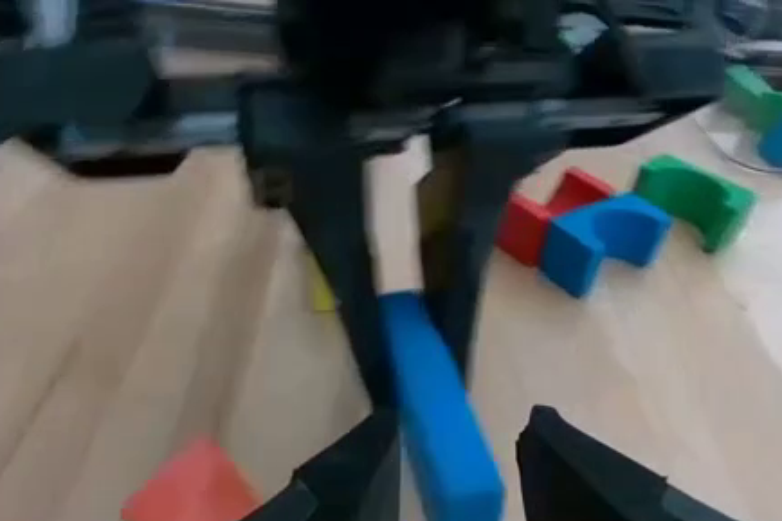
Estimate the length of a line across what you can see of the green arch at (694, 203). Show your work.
Real size ≈ 6.3 cm
Edges: (637, 175), (742, 227)
Size in the image = √((742 − 637)² + (227 − 175)²) = 117 px
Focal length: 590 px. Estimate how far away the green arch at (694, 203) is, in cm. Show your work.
Distance from the camera = focal length × real size ÷ size in the image = 590 × 6.3 ÷ 117 = 31.8 cm
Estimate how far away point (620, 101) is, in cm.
15.6
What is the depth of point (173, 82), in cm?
14.5
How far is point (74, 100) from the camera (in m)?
0.12
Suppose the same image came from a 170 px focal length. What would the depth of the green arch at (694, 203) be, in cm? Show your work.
Distance from the camera = focal length × real size ÷ size in the image = 170 × 6.3 ÷ 117 = 9.2 cm
